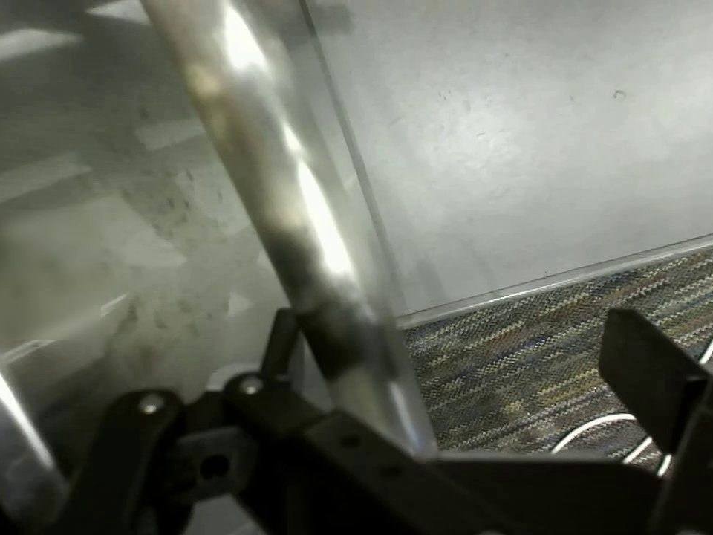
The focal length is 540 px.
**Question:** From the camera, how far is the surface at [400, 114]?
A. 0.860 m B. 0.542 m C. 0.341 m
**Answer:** A

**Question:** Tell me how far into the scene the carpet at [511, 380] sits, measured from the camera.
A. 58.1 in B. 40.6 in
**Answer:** B

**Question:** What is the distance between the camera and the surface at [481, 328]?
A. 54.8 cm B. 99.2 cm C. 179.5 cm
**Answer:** B

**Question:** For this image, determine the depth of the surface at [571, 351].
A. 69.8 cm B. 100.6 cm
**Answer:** B

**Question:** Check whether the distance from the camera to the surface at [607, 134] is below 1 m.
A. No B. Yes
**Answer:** B

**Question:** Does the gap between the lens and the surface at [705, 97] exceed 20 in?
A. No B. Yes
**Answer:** B

